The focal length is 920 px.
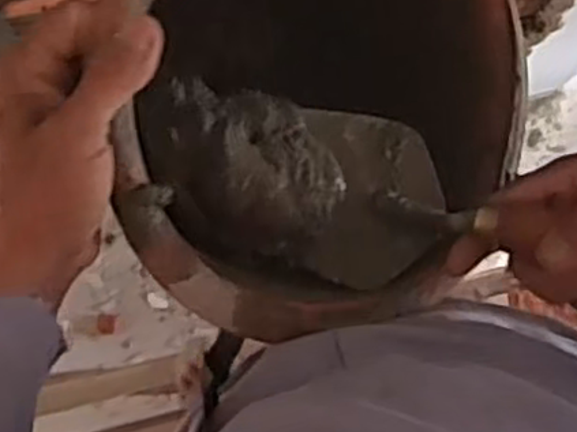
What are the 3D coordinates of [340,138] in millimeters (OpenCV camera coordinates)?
(28, -43, 503)

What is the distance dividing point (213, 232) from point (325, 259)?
0.075 metres

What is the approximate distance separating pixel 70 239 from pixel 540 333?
0.291 m

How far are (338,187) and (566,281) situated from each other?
0.128 m

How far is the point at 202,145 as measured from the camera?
444mm

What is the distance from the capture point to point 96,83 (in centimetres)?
37.2

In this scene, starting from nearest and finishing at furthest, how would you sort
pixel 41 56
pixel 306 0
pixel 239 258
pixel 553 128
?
pixel 41 56 < pixel 239 258 < pixel 306 0 < pixel 553 128

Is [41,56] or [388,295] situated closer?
[41,56]

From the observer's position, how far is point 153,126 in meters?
0.456

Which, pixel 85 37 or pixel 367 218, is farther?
pixel 367 218

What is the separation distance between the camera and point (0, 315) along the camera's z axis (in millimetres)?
376

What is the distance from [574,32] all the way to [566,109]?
18.3 centimetres

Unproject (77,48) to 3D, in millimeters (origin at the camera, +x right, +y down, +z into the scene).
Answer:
(-90, -72, 391)

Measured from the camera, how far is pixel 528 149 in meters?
2.160

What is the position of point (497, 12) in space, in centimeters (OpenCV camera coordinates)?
(11.6, -11.3, 50.6)

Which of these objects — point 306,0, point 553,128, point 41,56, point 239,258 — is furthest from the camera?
point 553,128

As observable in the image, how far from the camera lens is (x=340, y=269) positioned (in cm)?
50.9

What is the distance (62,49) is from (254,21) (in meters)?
0.213

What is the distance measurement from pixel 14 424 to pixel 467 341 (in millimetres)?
205

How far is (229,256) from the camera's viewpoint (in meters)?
0.474

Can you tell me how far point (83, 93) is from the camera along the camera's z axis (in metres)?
0.372

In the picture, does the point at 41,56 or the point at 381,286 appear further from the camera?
the point at 381,286

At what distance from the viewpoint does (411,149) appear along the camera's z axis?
19.89 inches
